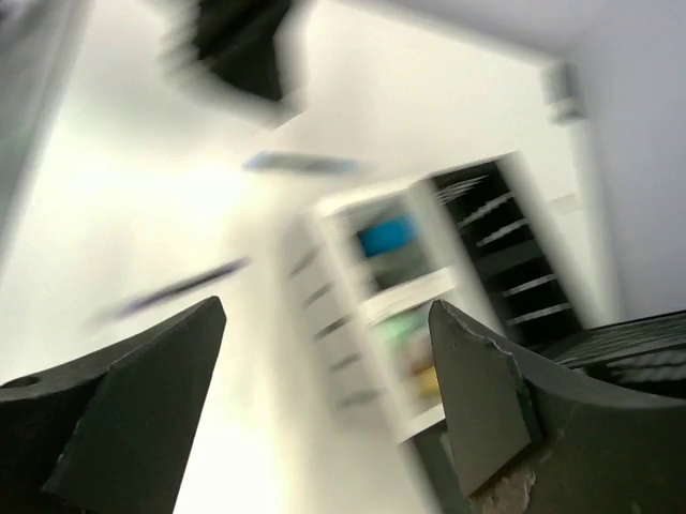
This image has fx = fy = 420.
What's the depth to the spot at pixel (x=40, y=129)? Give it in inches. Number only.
16.3
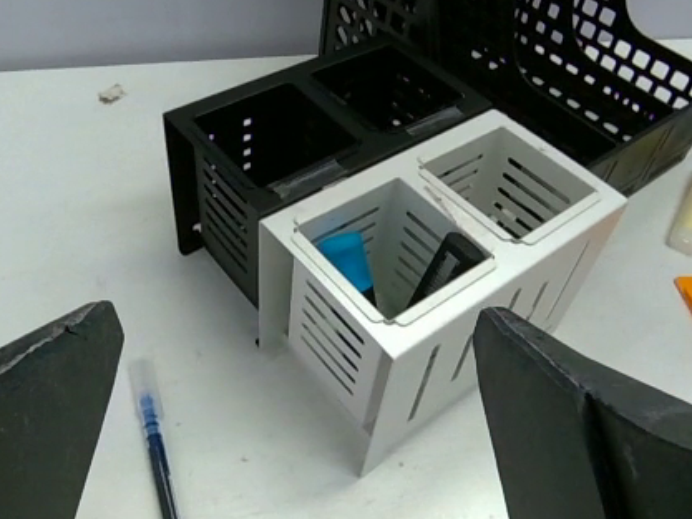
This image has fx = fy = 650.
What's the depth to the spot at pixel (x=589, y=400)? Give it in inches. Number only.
3.6
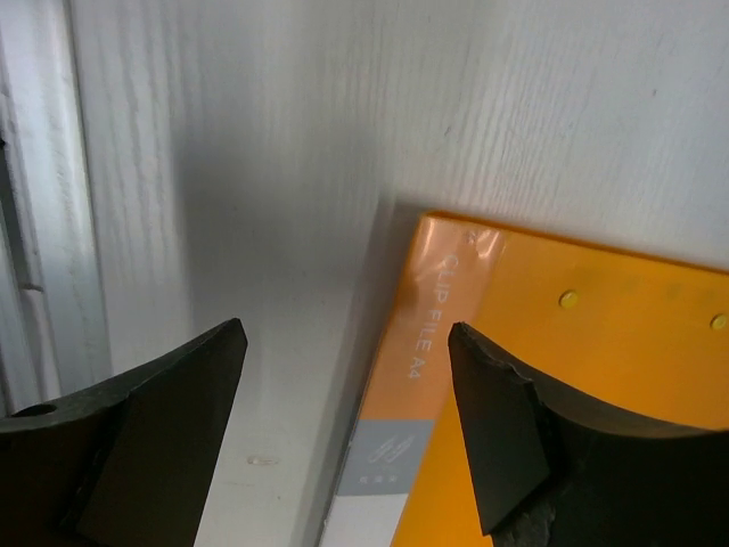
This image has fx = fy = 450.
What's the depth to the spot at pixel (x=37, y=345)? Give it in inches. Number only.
6.3
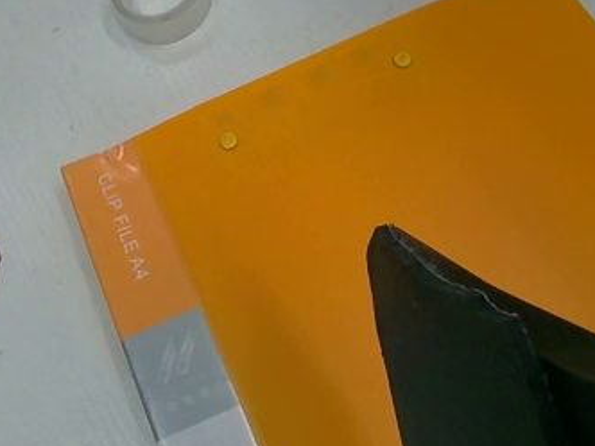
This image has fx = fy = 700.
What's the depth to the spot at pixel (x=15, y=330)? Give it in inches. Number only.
11.9
